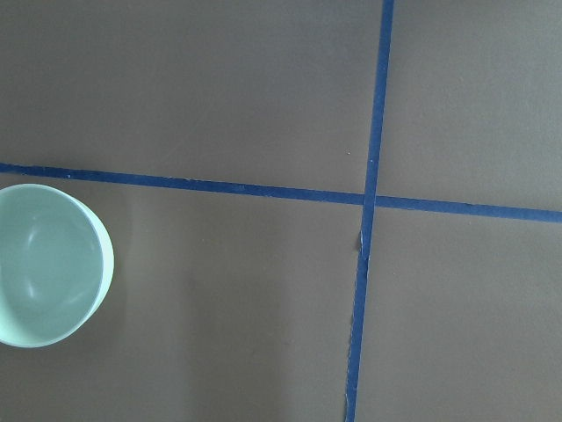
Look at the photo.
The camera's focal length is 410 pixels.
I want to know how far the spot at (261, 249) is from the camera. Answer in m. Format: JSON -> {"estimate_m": 0.381}
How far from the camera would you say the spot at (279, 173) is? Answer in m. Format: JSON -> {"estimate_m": 0.381}
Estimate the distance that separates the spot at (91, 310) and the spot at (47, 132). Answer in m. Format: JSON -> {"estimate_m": 0.186}
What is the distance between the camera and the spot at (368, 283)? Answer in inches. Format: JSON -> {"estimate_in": 14.7}
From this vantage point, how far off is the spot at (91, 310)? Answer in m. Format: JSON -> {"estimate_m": 0.338}
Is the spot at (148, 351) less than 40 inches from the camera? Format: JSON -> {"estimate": true}
